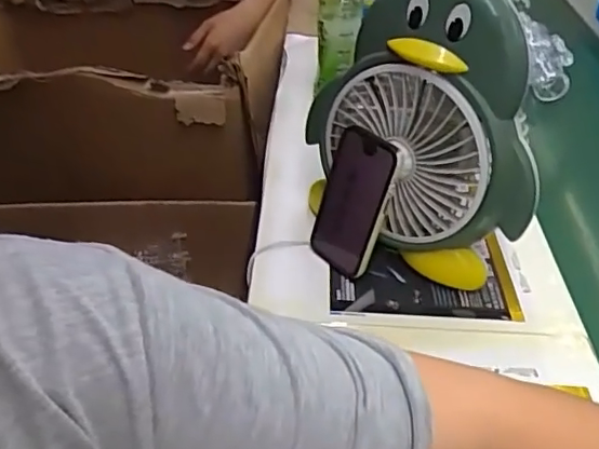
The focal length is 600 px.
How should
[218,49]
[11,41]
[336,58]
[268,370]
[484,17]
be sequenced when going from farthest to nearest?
[11,41] > [218,49] > [336,58] > [484,17] > [268,370]

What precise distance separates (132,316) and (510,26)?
0.443 meters

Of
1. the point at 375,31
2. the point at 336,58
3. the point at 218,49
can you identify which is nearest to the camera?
the point at 375,31

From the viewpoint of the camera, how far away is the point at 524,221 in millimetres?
575

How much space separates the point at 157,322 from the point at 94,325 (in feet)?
0.080

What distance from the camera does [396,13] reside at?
0.554 metres

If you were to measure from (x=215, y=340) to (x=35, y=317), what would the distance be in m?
0.073

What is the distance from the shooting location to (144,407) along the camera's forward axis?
9.25 inches

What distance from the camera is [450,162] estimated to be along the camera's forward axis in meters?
0.570

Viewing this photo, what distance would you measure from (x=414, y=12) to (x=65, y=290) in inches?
16.84

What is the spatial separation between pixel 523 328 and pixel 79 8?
3.604 feet

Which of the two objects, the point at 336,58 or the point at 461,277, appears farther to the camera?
the point at 336,58

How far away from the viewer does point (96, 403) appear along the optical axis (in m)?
0.229

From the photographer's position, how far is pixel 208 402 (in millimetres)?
248

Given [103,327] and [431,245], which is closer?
[103,327]

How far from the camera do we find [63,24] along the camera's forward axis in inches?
50.06

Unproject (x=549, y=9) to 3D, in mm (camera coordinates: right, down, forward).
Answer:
(619, -533, 1489)

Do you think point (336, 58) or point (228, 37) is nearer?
point (336, 58)

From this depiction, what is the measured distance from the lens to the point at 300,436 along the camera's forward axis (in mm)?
266

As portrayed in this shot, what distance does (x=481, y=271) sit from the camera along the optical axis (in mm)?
623

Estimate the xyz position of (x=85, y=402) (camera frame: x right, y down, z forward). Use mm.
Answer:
(-80, 67, 226)

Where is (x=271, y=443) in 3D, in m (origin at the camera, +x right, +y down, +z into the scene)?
(-0.012, 0.094, 0.260)

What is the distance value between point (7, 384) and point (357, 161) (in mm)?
437
